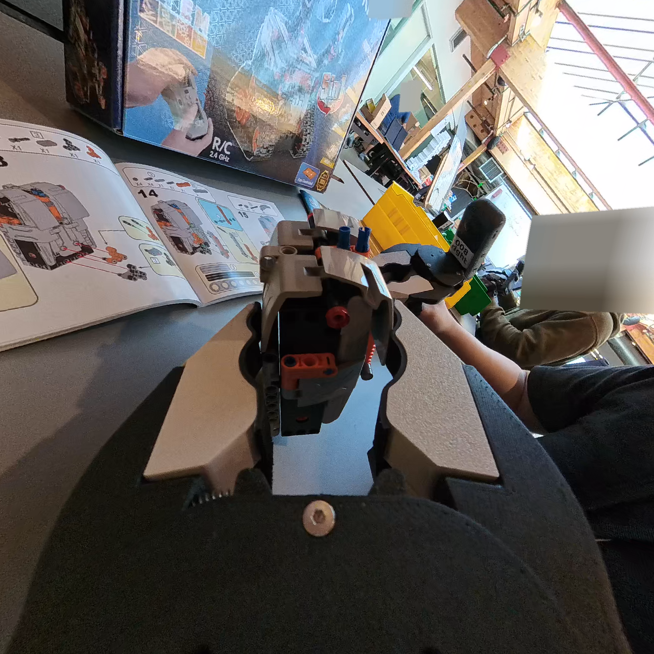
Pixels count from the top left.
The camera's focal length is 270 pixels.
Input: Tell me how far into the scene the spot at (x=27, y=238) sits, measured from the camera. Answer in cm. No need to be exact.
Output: 13
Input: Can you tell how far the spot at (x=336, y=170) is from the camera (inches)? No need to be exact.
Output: 28
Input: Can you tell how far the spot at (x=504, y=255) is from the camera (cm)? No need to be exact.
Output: 354
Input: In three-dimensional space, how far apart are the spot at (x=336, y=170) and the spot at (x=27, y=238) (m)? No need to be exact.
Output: 0.72
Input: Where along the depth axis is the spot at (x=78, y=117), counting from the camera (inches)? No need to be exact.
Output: 8
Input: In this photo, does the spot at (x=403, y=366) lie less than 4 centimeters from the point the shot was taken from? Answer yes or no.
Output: No.
